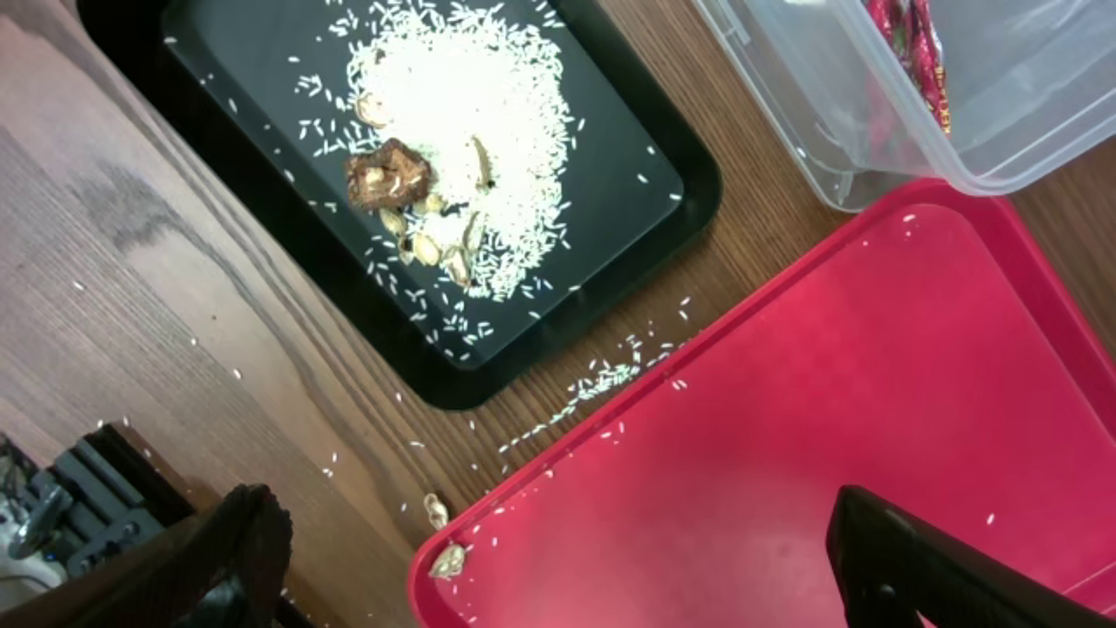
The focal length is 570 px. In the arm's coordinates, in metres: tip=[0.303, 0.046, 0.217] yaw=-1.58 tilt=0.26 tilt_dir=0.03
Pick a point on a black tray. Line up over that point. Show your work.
Black tray: at (211, 70)
Where the gripper would land: (562, 295)
Offset right in the picture ≈ -0.186 m
Offset up in the picture ≈ 0.119 m
Picture right, in the arm's axes = (cos(yaw), sin(yaw)) = (cos(-1.58), sin(-1.58)) = (-0.009, -1.000)
Picture up, in the arm's axes = (-sin(yaw), cos(yaw)) = (1.000, -0.009)
Move = offset right × picture right + offset up × picture up = -0.186 × (-0.009, -1.000) + 0.119 × (1.000, -0.009) = (0.121, 0.185) m
Goal = tip + move = (0.303, 0.046) + (0.121, 0.185) = (0.424, 0.231) m
Length of the move = √(0.121² + 0.185²) = 0.221 m
Lined up before the move (within 0.02 m)? 0.221 ≥ 0.02, so no
